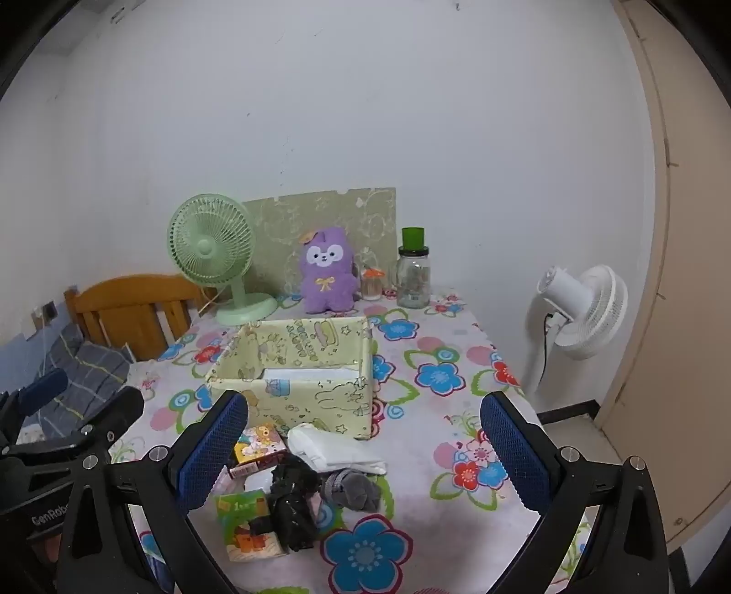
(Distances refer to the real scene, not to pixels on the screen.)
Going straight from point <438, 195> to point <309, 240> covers 36 centimetres.
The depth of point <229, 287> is 80 centimetres.
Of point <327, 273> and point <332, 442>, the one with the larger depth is point <327, 273>.
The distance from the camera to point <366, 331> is 38 centimetres.
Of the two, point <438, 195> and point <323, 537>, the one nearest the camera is point <323, 537>.
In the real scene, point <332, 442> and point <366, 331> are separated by 17 centimetres, point to point.
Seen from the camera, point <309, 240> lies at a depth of 70 centimetres.
